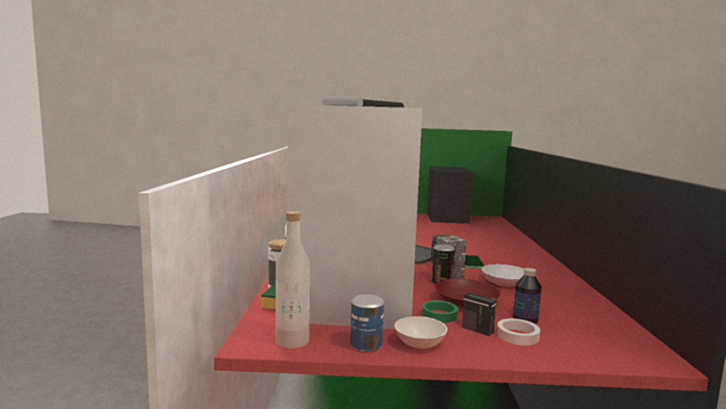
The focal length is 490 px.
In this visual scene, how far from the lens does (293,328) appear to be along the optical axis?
1.085 metres

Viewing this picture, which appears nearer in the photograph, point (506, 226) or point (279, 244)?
point (279, 244)

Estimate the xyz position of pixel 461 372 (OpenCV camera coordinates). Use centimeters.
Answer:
(20.7, 35.4, 102.9)

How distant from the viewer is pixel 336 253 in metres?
1.188

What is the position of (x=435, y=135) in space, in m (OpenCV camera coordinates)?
(0.390, -0.372, 2.626)

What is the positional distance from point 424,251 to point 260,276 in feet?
2.180

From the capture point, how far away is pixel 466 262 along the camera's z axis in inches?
69.58

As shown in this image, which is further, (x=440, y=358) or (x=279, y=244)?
(x=279, y=244)

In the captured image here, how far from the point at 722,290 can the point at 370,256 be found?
0.734 metres

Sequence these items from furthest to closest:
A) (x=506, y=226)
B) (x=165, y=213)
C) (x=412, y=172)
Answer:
(x=506, y=226)
(x=412, y=172)
(x=165, y=213)

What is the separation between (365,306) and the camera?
1.063 m

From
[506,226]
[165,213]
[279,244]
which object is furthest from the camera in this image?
[506,226]

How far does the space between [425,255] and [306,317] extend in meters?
0.849

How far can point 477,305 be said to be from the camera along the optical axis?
3.910 ft

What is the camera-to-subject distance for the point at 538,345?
114.4 centimetres

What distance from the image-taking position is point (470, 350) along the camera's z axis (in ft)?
3.639

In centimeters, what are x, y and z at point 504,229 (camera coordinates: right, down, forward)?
(68.8, 12.0, 237.5)

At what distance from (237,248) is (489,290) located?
817 millimetres

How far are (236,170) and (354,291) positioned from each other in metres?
0.630

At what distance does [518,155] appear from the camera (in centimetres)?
241.2

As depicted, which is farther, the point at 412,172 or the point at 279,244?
the point at 279,244

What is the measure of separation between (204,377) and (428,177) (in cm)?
166.5

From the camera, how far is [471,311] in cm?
120.5
